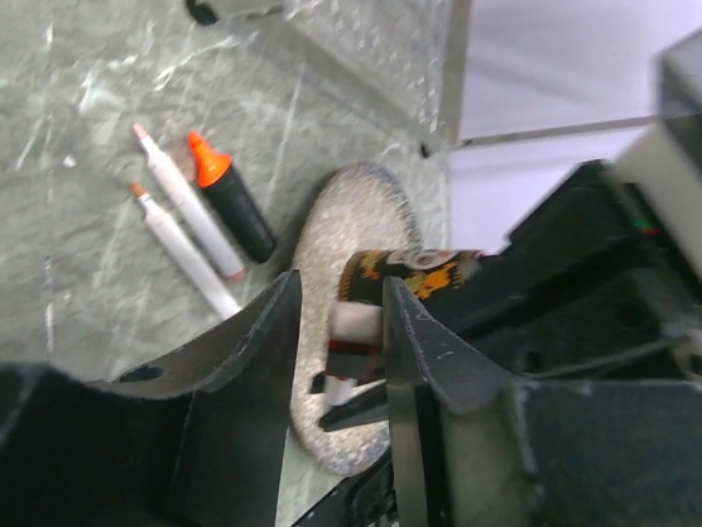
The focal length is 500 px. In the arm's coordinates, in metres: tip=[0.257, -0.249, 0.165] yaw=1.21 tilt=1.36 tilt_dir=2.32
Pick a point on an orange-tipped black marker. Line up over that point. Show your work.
Orange-tipped black marker: pixel (221, 185)
Where the gripper would land: (39, 290)
Gap right in the image: about 0.087 m
Gap up in the image: about 0.067 m
Image right, in the arm's axes = (cos(yaw), sin(yaw)) = (cos(1.21), sin(1.21)) = (0.353, 0.936)
Image up, in the arm's axes = (-sin(yaw), cos(yaw)) = (-0.936, 0.353)
Move = gap right * image right + gap up * image up = 0.087 * (0.353, 0.936) + 0.067 * (-0.936, 0.353) = (-0.032, 0.105) m
Goal = tip + move = (0.257, -0.249) + (-0.032, 0.105) = (0.225, -0.144) m
Distance to move = sqrt((-0.032)^2 + 0.105^2) = 0.110 m
Lined up to begin with (within 0.02 m)? 0.110 >= 0.02, so no
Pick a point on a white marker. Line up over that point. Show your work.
White marker: pixel (168, 176)
Where the gripper would land: (39, 290)
Gap right in the image: about 0.053 m
Gap up in the image: about 0.064 m
Image right, in the arm's axes = (cos(yaw), sin(yaw)) = (cos(1.21), sin(1.21)) = (0.353, 0.936)
Image up, in the arm's axes = (-sin(yaw), cos(yaw)) = (-0.936, 0.353)
Move = gap right * image right + gap up * image up = 0.053 * (0.353, 0.936) + 0.064 * (-0.936, 0.353) = (-0.041, 0.072) m
Goal = tip + move = (0.257, -0.249) + (-0.041, 0.072) = (0.216, -0.177) m
Distance to move = sqrt((-0.041)^2 + 0.072^2) = 0.083 m
Lined up to begin with (within 0.02 m)? 0.083 >= 0.02, so no
